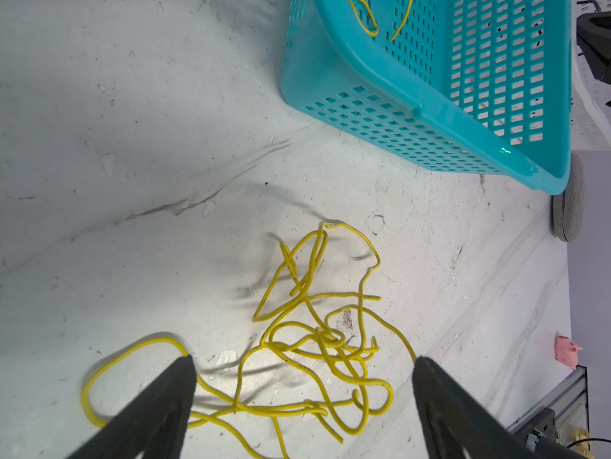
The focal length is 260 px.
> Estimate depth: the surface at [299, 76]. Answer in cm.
It's 15.5 centimeters away.
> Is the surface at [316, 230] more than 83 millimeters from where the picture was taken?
Yep.
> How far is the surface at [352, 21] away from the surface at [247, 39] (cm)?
Around 12.1 centimeters, point to point.
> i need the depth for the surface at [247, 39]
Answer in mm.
Close to 182 millimeters.
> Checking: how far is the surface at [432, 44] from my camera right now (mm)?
The camera is 293 millimeters from the surface at [432, 44].
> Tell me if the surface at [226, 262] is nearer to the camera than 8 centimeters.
Nope.
